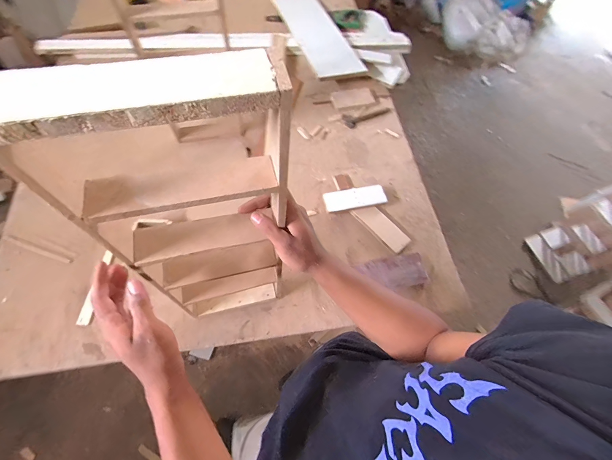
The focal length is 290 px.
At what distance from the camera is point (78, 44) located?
1.019 m

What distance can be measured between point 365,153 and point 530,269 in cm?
128.0

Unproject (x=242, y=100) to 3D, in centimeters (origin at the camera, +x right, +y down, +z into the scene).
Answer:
(-4.5, -9.2, 20.9)

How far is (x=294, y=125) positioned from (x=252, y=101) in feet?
2.755

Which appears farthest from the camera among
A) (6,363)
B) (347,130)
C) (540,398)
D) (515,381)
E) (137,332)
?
(347,130)

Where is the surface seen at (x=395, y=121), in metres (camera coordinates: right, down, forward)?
(0.322, -0.388, 1.049)

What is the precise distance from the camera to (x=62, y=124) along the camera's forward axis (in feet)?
0.619

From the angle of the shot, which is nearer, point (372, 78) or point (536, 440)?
point (536, 440)

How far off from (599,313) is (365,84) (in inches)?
54.83

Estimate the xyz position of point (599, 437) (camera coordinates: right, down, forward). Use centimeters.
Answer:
(18.4, 13.0, 18.3)

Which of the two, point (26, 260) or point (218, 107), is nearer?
point (218, 107)

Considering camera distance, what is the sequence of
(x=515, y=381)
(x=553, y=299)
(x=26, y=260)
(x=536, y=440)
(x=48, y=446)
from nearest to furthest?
(x=536, y=440)
(x=515, y=381)
(x=26, y=260)
(x=48, y=446)
(x=553, y=299)

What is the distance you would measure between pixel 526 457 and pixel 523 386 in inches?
2.37

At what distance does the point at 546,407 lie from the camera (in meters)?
0.210

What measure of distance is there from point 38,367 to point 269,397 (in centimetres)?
81.8

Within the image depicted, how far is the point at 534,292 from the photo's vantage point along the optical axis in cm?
155.6

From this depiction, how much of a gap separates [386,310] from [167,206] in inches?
13.13

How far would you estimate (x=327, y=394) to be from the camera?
44.1 centimetres

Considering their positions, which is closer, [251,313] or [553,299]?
[251,313]

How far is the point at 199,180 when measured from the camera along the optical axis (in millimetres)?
313

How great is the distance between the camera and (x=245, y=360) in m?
1.375

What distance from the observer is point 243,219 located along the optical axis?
422 millimetres

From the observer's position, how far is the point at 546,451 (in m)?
0.186
